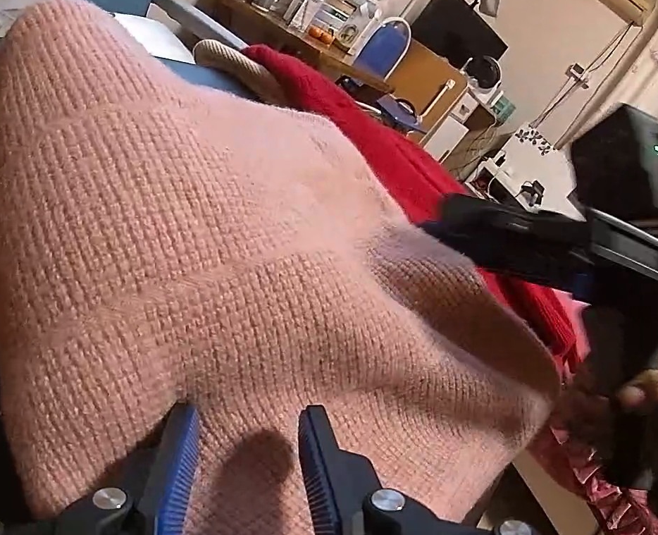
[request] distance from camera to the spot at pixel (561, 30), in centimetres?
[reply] 240.8 centimetres.
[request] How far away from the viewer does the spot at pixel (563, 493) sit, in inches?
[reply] 39.3 inches.
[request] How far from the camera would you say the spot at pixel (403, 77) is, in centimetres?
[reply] 216.1 centimetres.
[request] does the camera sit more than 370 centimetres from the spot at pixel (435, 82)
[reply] Nope.
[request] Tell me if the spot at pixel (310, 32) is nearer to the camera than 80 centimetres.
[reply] Nope.
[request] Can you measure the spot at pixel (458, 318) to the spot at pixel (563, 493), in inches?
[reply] 47.3 inches.
